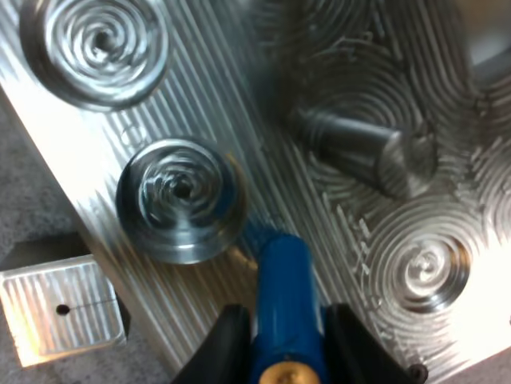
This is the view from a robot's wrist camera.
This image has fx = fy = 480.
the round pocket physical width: 4.0 cm.
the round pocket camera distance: 15.7 cm.
